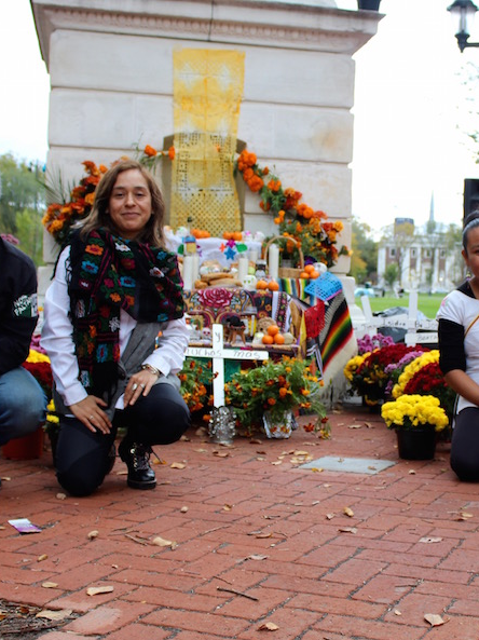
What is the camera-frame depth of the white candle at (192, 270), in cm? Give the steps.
Edge pixels: (192, 254), (189, 290)
True size across the line of sight ≈ 30.9 cm
Size in pixels = √((192 - 189)² + (290 - 254)²) = 36 px
Focal length ≈ 910 px
Depth = focal length × true size / size in pixels = 910 × 30.9 / 36 = 781.1 cm
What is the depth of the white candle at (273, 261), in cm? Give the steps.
Edge pixels: (273, 243), (273, 280)
True size across the line of sight ≈ 32.4 cm
Size in pixels = 280 - 243 = 37 px
Depth = focal length × true size / size in pixels = 910 × 32.4 / 37 = 796.9 cm
